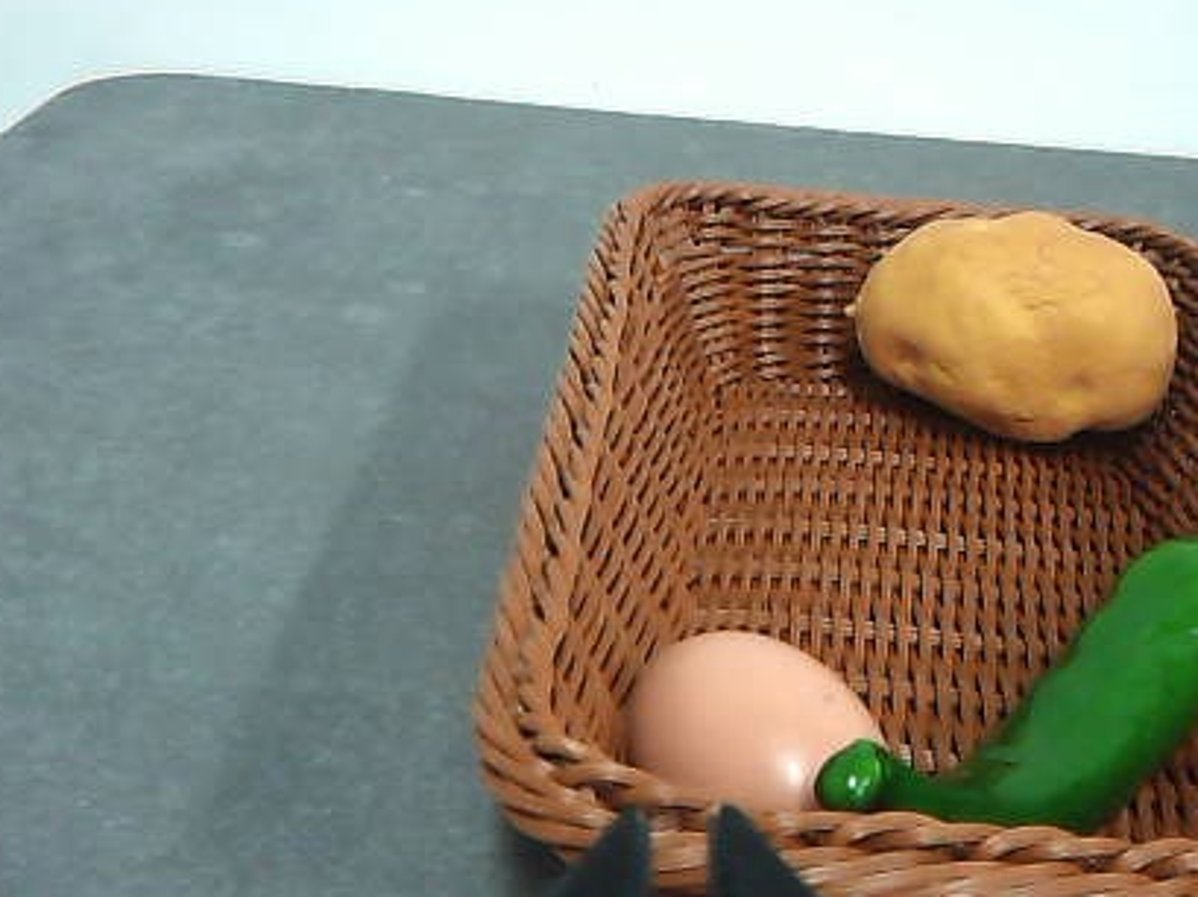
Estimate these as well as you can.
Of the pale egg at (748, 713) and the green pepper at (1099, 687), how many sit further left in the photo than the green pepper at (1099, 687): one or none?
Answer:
one
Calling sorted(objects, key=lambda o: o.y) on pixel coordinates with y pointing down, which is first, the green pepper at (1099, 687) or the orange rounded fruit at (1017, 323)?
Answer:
the orange rounded fruit
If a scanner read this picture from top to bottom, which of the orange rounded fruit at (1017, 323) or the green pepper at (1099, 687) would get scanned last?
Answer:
the green pepper
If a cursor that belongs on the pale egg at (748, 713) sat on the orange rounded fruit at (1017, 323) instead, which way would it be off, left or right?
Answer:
right
